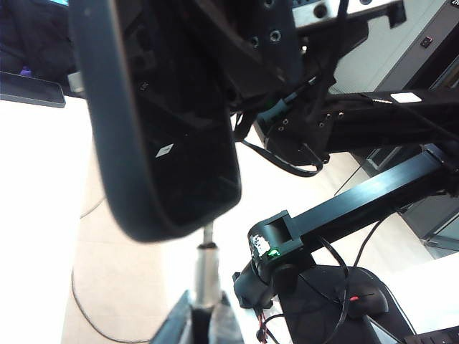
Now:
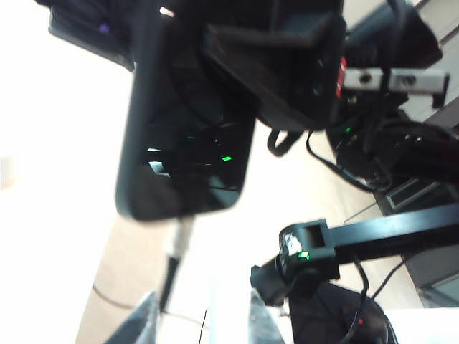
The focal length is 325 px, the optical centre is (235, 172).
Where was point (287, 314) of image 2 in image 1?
[281, 313]
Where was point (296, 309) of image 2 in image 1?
[289, 304]
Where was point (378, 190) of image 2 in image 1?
moved
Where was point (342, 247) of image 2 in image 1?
[307, 234]
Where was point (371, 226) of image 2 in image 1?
[332, 205]
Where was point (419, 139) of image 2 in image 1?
[341, 113]
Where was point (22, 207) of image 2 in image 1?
out of view
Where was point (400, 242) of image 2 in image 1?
[363, 213]
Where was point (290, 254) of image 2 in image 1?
[261, 255]
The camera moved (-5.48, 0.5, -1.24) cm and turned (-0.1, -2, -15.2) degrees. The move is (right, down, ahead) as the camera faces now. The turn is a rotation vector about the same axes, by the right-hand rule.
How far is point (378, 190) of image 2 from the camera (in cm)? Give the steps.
Match in image 1: it moved, so can't triangulate
Estimated depth ≈ 30.8 cm
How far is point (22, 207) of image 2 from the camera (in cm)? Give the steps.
Match in image 1: out of view, so can't triangulate
Estimated depth ≈ 35.2 cm
